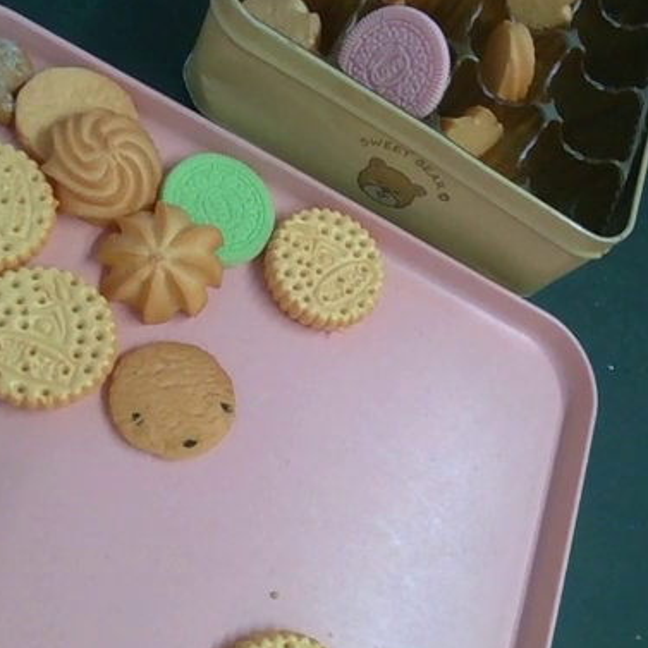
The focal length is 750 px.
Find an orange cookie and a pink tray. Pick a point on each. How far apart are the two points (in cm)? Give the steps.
Orange cookie: pixel (103, 164), depth: about 25.4 cm
Pink tray: pixel (361, 526), depth: about 27.5 cm
Difference in the image plane: about 15.5 cm
Depth difference = 27.5 - 25.4 = 2.1 cm
Straight-line distance = sqrt(difference in the image plane^2 + depth difference^2) = sqrt(15.5^2 + 2.1^2) = 15.6 cm
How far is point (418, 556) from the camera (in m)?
0.280
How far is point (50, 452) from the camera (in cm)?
24.0
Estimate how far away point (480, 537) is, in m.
0.293
